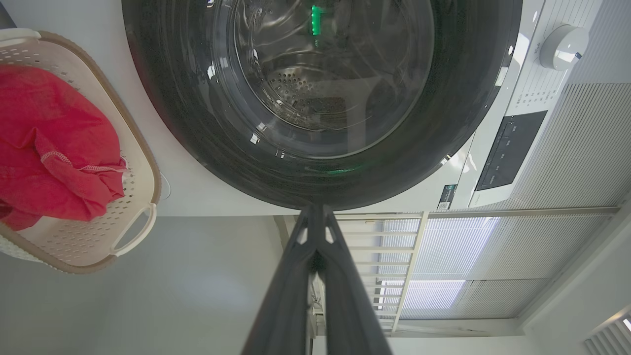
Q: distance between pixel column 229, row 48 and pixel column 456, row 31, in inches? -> ~11.8 inches
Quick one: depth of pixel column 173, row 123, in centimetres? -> Around 35.3 centimetres.
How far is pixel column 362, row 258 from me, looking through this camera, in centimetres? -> It's about 192.9 centimetres away.
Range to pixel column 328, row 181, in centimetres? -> Estimated at 43.9 centimetres.
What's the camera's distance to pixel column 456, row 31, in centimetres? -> 28.7 centimetres, roughly.
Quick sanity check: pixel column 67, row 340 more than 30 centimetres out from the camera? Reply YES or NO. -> YES.
